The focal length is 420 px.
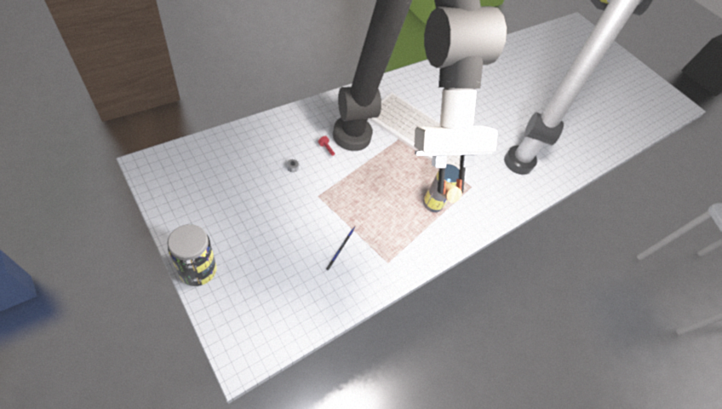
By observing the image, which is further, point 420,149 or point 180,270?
point 180,270

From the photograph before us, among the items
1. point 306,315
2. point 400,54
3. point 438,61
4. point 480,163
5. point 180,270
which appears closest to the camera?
point 438,61

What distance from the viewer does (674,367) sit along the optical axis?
1.85 meters

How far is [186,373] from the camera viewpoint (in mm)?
1518

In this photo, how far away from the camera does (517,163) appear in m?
1.14

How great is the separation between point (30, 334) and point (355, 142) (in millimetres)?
1376

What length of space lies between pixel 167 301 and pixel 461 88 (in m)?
1.48

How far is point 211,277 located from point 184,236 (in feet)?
0.41

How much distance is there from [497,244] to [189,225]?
1611 millimetres

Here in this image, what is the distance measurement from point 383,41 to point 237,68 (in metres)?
1.82

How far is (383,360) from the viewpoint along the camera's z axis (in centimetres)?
165.8

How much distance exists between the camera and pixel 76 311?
1569 millimetres

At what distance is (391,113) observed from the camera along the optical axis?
1188 mm

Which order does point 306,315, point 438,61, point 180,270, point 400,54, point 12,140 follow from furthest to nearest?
1. point 400,54
2. point 12,140
3. point 306,315
4. point 180,270
5. point 438,61

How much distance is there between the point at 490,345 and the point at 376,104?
1225mm

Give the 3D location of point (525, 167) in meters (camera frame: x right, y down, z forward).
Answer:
(0.442, -0.099, 1.139)

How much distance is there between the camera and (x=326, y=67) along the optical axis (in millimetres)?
2543

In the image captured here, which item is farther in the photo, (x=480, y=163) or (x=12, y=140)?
(x=12, y=140)

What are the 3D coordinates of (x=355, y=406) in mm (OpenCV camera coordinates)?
(-20, 736, 1552)

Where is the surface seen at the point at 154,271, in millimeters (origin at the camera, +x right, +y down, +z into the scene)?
(-826, 267, 1699)

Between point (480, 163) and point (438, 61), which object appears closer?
point (438, 61)

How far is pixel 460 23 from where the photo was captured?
1.847 feet

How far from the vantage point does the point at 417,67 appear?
4.421 ft
